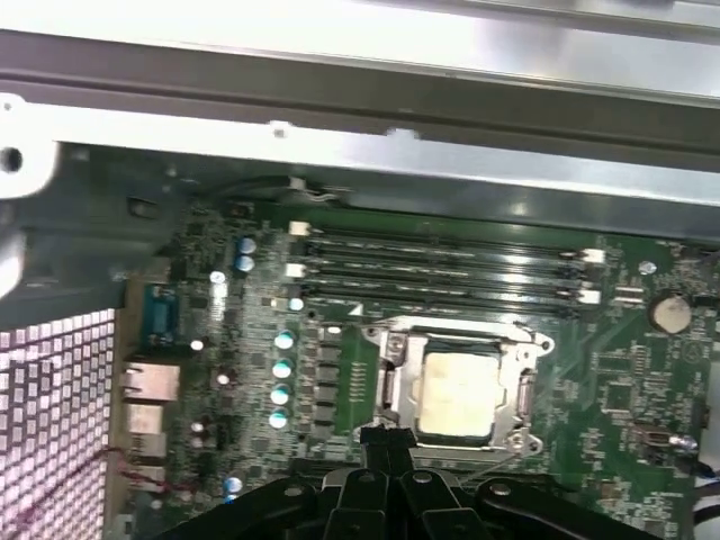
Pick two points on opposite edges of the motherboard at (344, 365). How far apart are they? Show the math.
Physical span ≈ 30.7 cm
Opposite edges: (127, 361), (708, 374)
Apparent span = √((708 − 127)² + (374 − 361)²) = 581 px
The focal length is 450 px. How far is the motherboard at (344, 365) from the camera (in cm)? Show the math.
Distance from the camera = focal length × physical span ÷ apparent span = 450 × 30.7 ÷ 581 = 23.8 cm
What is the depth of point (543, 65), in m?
0.255
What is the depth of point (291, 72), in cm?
8.2
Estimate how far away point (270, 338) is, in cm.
23.6
